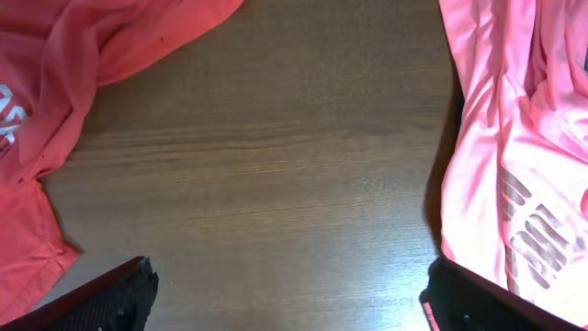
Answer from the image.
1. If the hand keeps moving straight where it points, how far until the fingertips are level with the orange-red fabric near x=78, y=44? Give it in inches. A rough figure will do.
11 in
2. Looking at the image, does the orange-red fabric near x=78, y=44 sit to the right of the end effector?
nope
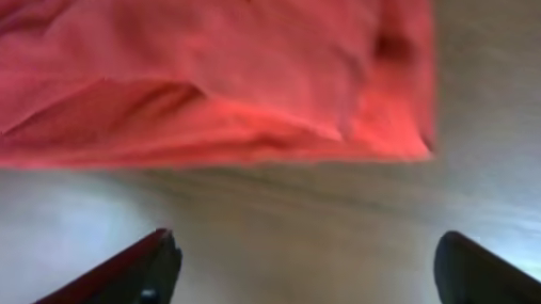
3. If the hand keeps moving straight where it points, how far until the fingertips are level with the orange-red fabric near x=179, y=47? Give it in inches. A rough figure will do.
4 in
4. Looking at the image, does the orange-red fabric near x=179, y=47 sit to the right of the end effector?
nope
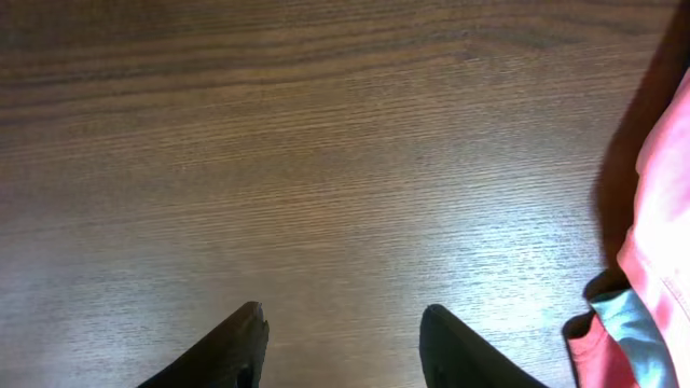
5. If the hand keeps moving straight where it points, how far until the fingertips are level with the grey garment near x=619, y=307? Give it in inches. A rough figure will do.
4 in
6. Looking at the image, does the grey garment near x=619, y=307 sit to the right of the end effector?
yep
